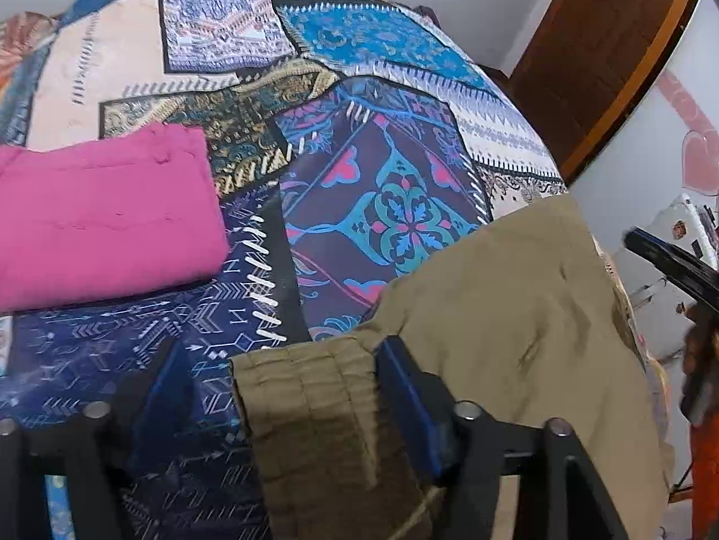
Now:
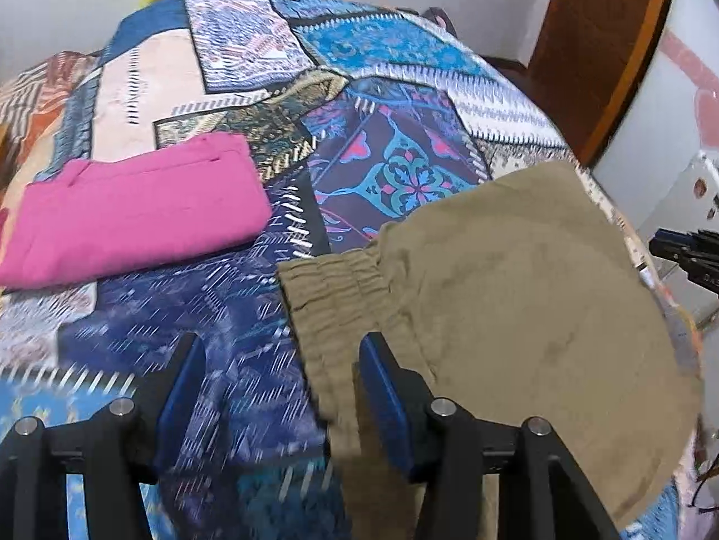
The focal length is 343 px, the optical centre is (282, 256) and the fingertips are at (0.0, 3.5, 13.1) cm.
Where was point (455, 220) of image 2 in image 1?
[464, 276]
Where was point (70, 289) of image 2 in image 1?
out of view
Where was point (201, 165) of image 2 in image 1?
[148, 166]
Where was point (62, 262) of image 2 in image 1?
out of view
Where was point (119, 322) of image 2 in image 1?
[33, 392]
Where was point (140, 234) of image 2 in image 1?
[64, 260]
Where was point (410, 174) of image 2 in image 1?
[405, 208]
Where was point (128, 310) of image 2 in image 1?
[43, 376]
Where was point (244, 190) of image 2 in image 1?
[195, 207]
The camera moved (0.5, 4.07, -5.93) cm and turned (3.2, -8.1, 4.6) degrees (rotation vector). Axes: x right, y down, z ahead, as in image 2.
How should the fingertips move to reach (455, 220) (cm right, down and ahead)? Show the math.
In image 1: (464, 276)
Lens distortion: significant, but it mostly cancels in the depth
With the camera's turn undone = (464, 276) rotated by (-3.2, 8.1, -4.6) degrees = (534, 280)
Parallax in x = 534 - 455 = 79 px
Pixels from centre = 534 - 282 = 252 px
Depth = (focal length · move right - pixels from centre · move ahead) / parallax = (343 · 0.5 - 252 · (-5.93)) / 79 = (171.5 - (-1494.36)) / 79 = 1665.86 / 79 = 21.1 cm
Right of the camera ≈ 11.7 cm
Down from the camera ≈ -2.4 cm
Offset = (right, down, depth) - fingertips = (11.7, -2.4, 21.1) - (0.0, 3.5, 13.1) = (11.7, -5.9, 8.0) cm
Between the fingers? no
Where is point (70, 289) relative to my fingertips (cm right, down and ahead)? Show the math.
In image 1: out of view, so can't triangulate
Depth ≈ 25.0 cm
Right of the camera ≈ -18.0 cm
Down from the camera ≈ 2.8 cm
Offset = (right, down, depth) - fingertips = (-18.0, 2.8, 25.0) - (0.0, 3.5, 13.1) = (-18.0, -0.7, 11.9) cm
Between the fingers? no
